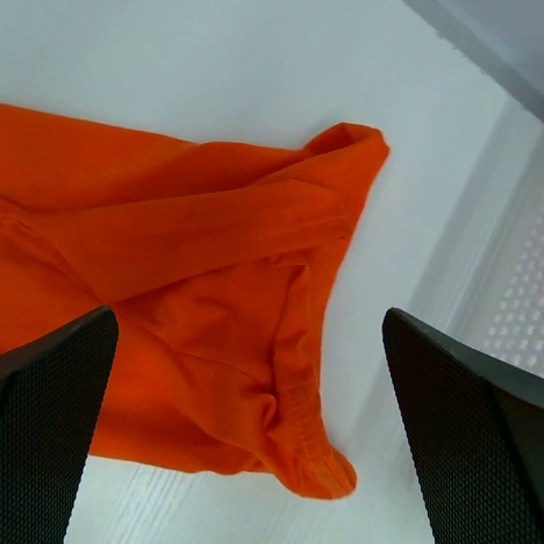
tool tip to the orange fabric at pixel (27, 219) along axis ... 9.1 cm
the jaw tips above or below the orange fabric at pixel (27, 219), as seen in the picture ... below
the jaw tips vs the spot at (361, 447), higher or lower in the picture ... higher
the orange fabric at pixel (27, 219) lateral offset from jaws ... 11.9 cm left
